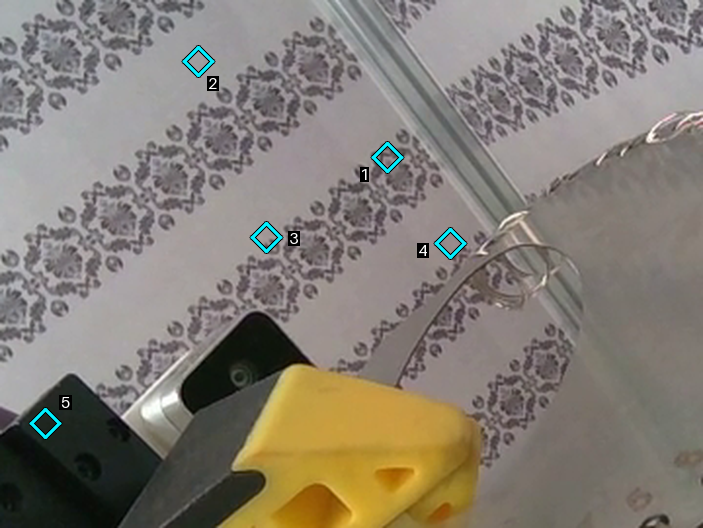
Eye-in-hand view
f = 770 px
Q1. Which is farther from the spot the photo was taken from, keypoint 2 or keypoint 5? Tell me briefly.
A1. Probably keypoint 2.

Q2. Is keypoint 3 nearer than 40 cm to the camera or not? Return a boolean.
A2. False

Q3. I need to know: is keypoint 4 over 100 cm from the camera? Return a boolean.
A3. False

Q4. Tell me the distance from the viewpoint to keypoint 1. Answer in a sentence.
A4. The camera is 80.9 cm from keypoint 1.

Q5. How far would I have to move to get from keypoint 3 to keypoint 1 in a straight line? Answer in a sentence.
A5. My estimate is 15.1 cm.

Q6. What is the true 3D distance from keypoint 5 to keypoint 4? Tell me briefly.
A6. About 67.9 cm, straight-line.

